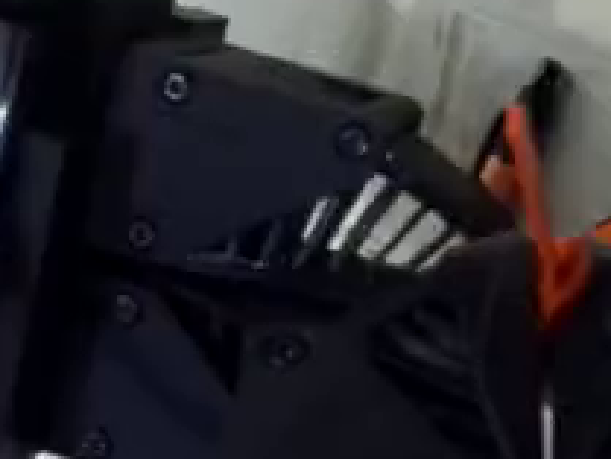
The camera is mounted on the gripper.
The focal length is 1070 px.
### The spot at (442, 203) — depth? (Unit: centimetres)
21.1

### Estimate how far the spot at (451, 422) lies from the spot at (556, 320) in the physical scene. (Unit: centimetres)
3.6

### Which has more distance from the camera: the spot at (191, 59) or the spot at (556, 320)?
spot at (191, 59)

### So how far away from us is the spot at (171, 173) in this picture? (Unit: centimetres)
21.2

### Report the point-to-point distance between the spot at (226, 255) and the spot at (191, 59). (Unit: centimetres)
3.8

